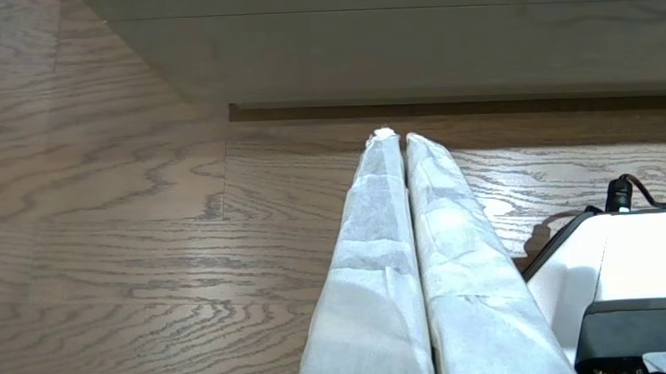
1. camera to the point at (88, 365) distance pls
85.4 centimeters
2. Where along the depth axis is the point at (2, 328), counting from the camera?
88.1 centimeters
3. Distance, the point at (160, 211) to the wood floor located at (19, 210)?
23.5 centimeters
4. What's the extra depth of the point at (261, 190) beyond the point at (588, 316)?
31.7 centimeters
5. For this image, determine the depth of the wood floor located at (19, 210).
91.6 centimeters
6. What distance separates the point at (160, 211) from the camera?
89.1 centimeters
